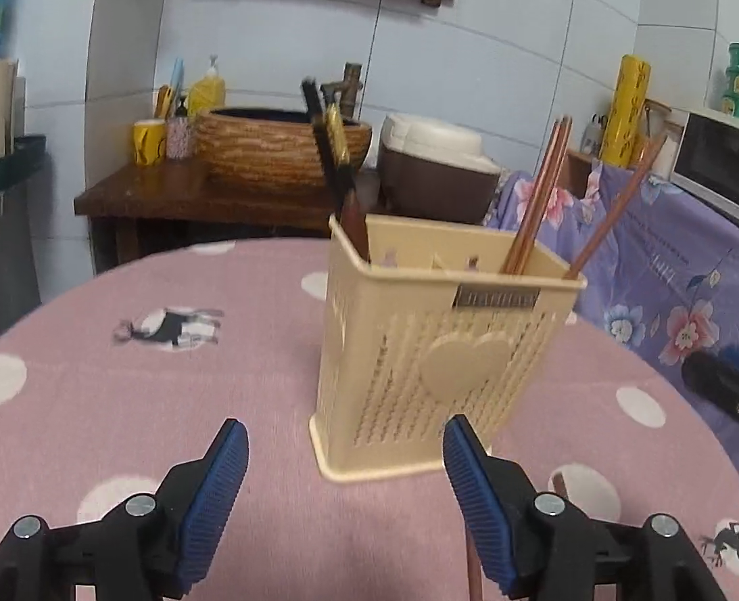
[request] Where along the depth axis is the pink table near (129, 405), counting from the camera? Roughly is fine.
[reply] about 0.27 m
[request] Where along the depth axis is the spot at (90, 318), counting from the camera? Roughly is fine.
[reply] about 0.34 m
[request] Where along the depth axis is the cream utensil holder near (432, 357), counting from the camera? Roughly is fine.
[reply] about 0.21 m
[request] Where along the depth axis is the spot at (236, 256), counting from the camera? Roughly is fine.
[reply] about 0.51 m
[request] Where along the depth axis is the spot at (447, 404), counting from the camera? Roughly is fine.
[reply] about 0.24 m
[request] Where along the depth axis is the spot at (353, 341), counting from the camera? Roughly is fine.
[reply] about 0.20 m
